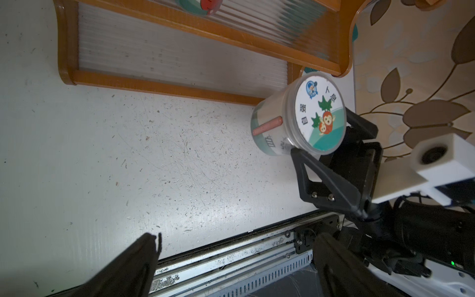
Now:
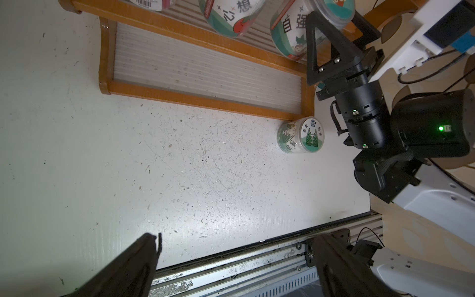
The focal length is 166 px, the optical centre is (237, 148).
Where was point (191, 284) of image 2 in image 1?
[177, 277]
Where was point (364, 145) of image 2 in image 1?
moved
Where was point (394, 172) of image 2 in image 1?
moved
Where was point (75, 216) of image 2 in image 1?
[46, 217]
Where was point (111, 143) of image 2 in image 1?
[81, 137]
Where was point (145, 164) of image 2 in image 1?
[120, 159]
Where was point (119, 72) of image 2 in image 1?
[85, 60]
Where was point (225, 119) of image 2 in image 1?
[207, 109]
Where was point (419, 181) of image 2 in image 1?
moved
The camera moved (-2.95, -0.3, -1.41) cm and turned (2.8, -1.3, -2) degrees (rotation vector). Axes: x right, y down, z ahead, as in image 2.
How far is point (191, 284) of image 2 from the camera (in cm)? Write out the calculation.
Same point in image 1: (177, 277)
Lens distortion: small, but non-square pixels can throw off triangulation
Depth by eye ≈ 35.2 cm
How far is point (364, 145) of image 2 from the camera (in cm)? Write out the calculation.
Same point in image 1: it moved, so can't triangulate
Depth by eye ≈ 26.9 cm
